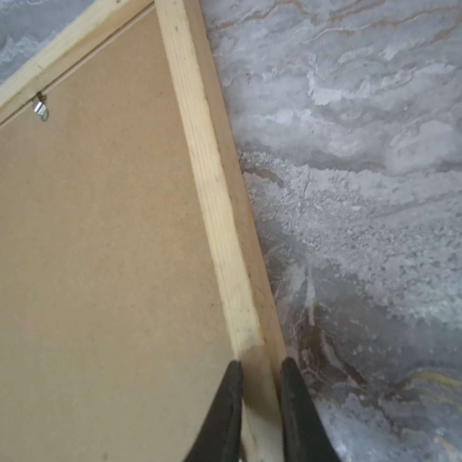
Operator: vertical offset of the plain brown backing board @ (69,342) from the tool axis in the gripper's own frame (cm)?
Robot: down 3.3
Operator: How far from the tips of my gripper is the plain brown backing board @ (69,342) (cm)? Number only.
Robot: 12.0
